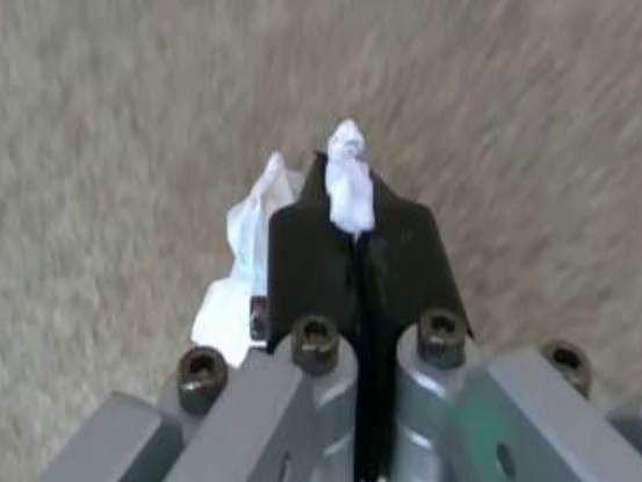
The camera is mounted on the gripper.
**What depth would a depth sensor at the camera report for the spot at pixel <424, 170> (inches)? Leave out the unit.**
5.3

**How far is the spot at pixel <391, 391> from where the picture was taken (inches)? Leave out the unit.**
4.0

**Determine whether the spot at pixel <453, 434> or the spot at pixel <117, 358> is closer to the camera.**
spot at pixel <453, 434>

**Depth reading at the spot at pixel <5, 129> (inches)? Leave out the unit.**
7.0

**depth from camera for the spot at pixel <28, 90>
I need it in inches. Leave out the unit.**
6.8

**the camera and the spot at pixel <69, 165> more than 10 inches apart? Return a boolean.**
False

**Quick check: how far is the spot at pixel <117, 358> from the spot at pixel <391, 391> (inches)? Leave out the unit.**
4.1

